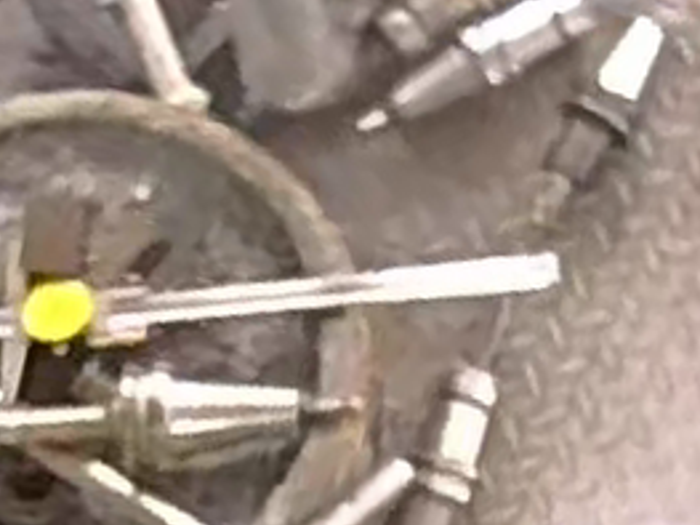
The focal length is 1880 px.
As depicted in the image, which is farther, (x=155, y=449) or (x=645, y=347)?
(x=645, y=347)

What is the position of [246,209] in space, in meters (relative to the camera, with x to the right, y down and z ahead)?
(-0.058, -0.030, 1.059)

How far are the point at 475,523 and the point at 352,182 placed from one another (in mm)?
267

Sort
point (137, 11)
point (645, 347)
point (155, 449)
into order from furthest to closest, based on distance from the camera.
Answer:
point (645, 347) → point (137, 11) → point (155, 449)

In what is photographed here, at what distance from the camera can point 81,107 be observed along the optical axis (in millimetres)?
1062

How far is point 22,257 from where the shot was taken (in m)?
1.067

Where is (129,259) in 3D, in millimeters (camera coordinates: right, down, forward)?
(-124, -1, 1069)

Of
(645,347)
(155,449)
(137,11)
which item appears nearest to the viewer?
(155,449)

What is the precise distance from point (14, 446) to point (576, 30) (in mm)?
567

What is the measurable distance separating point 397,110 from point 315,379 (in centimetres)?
37.1

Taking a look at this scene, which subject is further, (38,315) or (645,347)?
(645,347)

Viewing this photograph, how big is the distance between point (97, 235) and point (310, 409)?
0.530 ft

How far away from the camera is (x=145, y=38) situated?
1.217 metres

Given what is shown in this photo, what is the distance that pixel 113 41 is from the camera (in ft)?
4.017

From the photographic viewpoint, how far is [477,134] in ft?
4.558

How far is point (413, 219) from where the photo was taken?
1408mm

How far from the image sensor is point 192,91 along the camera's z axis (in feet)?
3.938

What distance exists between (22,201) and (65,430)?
13.9cm

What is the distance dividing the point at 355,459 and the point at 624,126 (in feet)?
1.497

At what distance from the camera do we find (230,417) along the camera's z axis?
3.310 ft

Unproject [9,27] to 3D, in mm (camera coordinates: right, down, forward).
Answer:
(-258, -177, 1451)

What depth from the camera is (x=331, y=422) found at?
101.5 cm

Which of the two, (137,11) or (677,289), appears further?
(677,289)
